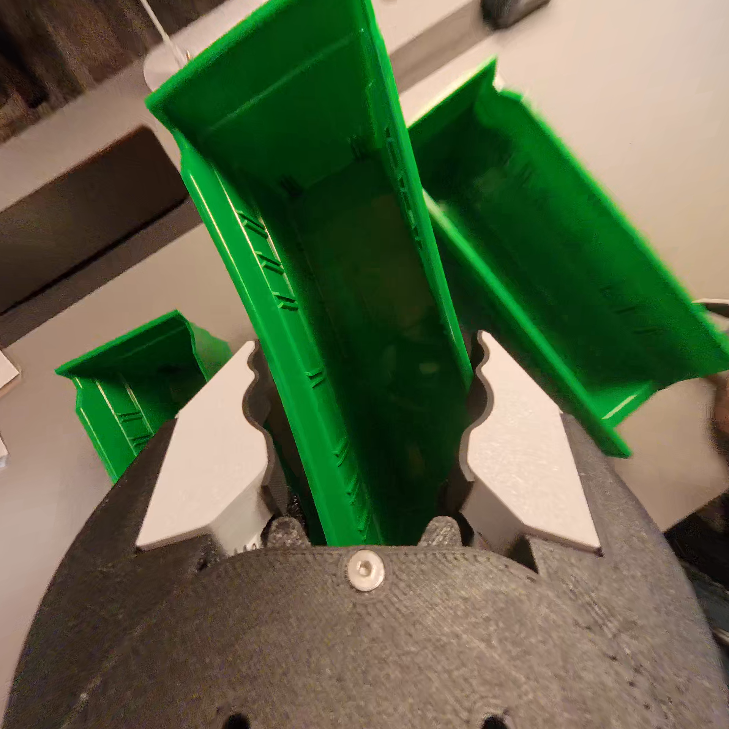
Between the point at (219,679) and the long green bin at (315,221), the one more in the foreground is the point at (219,679).
